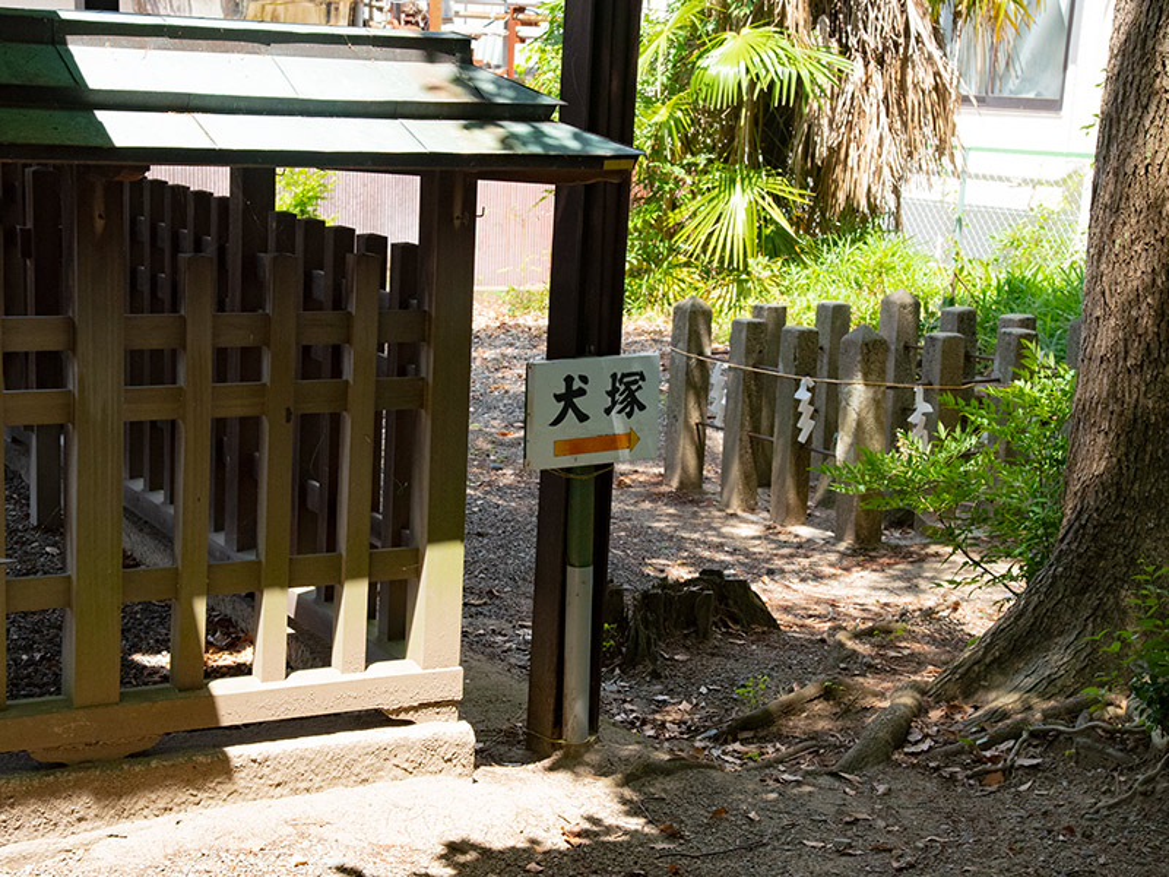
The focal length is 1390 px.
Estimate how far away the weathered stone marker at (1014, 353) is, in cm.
711.3
